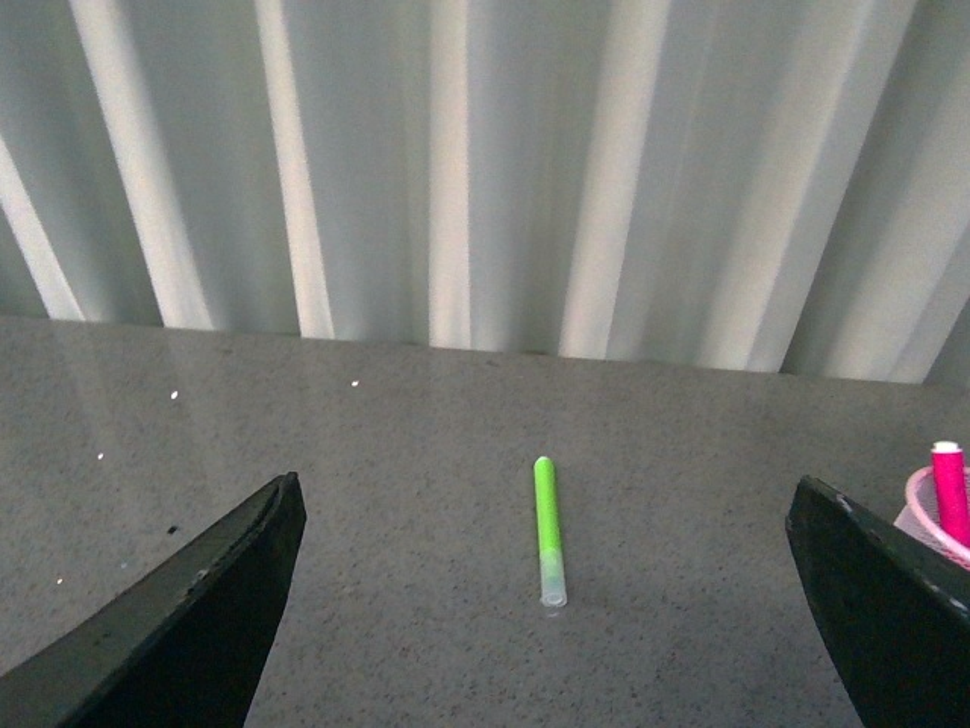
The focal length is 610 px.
Where in the image do you see a pink pen, and how far from the camera (in cm)? Return JSON. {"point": [949, 487], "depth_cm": 37.4}
